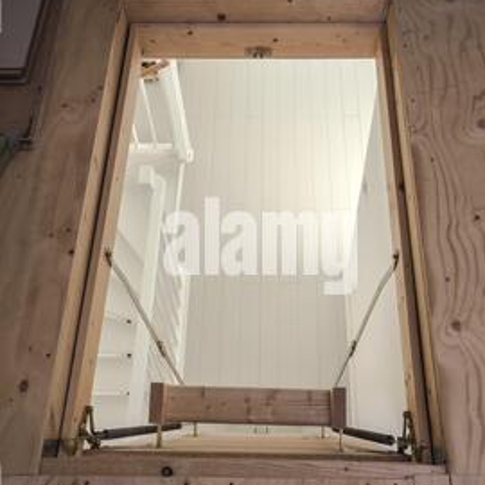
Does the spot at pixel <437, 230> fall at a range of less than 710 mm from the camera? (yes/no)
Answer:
no
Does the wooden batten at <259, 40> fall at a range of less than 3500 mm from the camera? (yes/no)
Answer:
yes
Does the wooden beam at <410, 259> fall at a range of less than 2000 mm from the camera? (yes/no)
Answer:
yes
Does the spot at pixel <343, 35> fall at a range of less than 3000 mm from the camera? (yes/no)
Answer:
yes
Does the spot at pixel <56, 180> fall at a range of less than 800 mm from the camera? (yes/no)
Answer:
no
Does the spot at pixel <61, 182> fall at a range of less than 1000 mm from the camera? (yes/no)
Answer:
no
